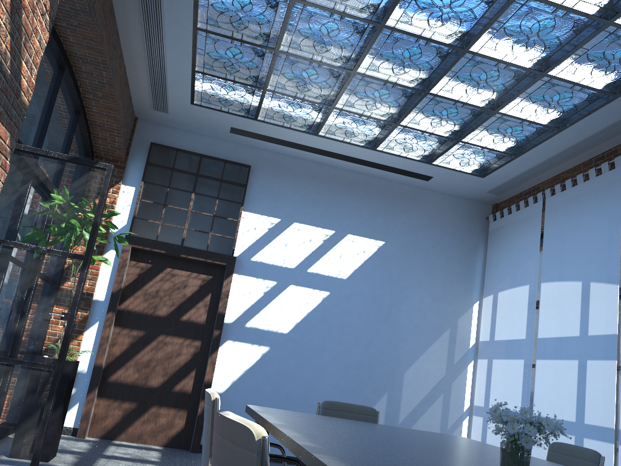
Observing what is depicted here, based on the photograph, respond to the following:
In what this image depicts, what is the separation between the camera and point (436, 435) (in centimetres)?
407

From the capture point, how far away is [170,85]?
6.05m

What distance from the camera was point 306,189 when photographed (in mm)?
7429

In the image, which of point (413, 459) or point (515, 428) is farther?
point (413, 459)

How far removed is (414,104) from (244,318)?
3.33 m

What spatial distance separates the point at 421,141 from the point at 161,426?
4.65 metres

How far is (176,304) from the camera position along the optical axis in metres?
6.81

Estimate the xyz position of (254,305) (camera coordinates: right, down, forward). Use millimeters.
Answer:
(-728, 662, 6974)

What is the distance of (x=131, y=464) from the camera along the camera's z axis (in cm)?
521

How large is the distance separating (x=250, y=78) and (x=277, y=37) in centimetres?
84

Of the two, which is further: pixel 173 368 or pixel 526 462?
pixel 173 368

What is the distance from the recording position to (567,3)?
12.9 ft

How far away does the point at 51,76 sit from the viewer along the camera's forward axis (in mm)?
4920

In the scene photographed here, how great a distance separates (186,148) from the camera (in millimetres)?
7148

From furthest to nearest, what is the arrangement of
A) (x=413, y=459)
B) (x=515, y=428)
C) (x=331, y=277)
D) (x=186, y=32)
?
(x=331, y=277)
(x=186, y=32)
(x=413, y=459)
(x=515, y=428)

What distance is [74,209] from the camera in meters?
4.17

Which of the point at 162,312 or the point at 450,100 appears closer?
the point at 450,100

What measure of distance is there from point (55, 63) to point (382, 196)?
4444 mm

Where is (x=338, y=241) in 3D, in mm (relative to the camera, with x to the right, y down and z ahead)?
(388, -174, 7398)

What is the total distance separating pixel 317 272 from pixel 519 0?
416cm

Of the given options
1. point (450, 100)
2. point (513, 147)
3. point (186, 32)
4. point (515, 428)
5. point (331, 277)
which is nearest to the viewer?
point (515, 428)

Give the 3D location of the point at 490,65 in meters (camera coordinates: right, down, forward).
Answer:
(1.61, -1.69, 4.80)

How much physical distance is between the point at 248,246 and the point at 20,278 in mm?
3393
